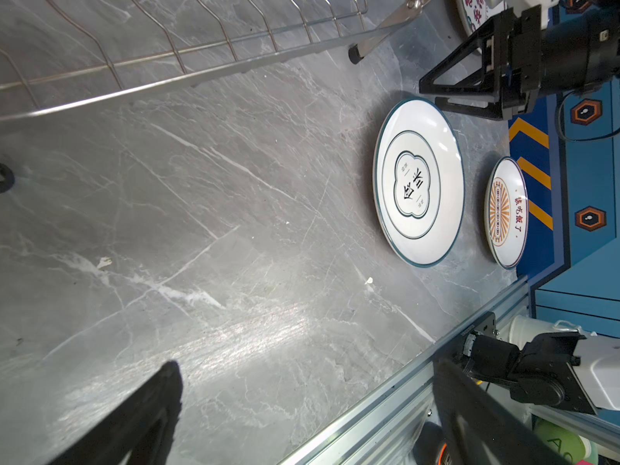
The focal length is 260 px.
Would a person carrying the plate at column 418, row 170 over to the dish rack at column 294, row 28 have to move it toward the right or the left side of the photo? left
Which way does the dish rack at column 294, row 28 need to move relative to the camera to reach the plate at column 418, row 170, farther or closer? farther
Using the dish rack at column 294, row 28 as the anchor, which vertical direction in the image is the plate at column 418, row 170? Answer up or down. down
